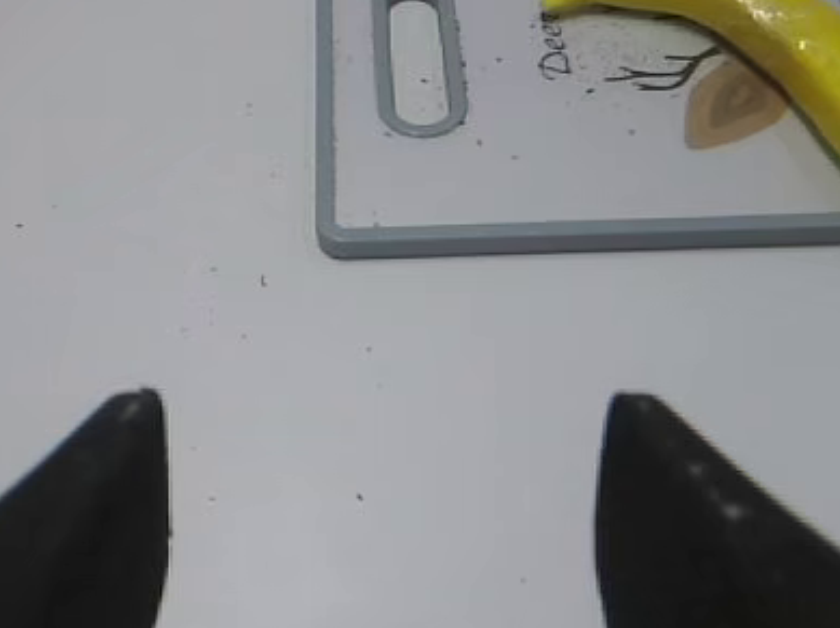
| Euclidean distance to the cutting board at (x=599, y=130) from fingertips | 35.6 cm |
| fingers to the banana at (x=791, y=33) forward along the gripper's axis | 34.1 cm |
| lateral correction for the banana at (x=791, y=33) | right |
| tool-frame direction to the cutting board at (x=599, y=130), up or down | down |
